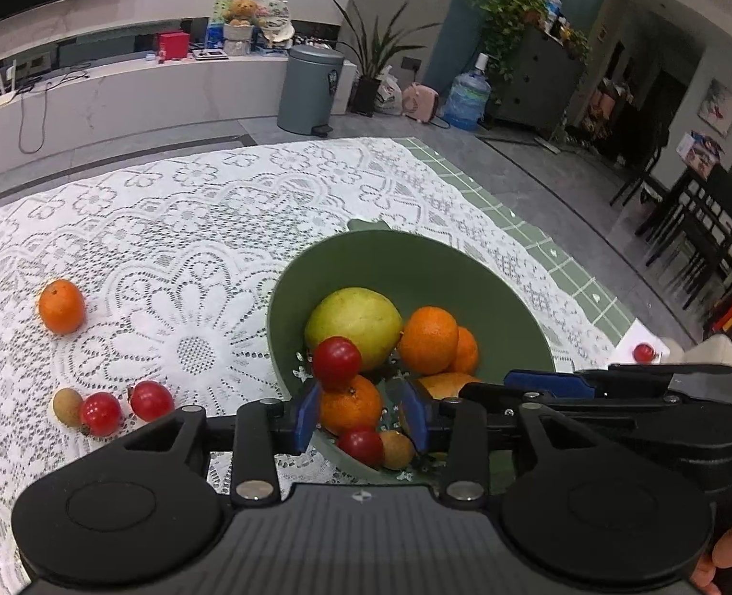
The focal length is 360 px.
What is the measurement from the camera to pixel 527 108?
8.239 feet

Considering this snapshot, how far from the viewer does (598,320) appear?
42.4 centimetres

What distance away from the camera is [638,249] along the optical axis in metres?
1.900

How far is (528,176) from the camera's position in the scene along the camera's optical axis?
196.8 centimetres

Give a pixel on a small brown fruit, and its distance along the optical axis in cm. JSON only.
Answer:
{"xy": [67, 405], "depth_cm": 16.8}

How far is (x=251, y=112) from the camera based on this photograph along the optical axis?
1493 mm

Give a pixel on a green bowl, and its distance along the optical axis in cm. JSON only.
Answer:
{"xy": [407, 249], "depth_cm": 28.3}

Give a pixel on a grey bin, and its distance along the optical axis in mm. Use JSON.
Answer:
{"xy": [309, 91], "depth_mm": 1365}

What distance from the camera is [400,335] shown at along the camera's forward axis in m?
0.254

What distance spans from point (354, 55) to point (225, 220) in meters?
1.873

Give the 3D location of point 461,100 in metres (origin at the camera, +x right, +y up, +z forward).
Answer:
(0.650, 1.336, 2.100)

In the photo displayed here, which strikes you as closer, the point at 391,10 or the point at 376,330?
the point at 376,330

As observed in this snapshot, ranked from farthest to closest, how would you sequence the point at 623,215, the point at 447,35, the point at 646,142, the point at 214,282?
1. the point at 646,142
2. the point at 623,215
3. the point at 447,35
4. the point at 214,282

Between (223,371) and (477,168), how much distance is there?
73.09 inches

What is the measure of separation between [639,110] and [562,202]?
3.596 m

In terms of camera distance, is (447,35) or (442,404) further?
(447,35)

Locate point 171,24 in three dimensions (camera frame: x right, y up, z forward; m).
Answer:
(-0.913, 1.291, 1.125)

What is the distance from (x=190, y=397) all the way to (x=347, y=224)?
0.833 feet

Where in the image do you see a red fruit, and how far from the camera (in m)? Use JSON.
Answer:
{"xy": [360, 444], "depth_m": 0.200}

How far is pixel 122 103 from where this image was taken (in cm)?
106.8

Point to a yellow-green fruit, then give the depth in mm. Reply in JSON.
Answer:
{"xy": [355, 321], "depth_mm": 240}

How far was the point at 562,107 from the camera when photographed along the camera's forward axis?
107.98 inches
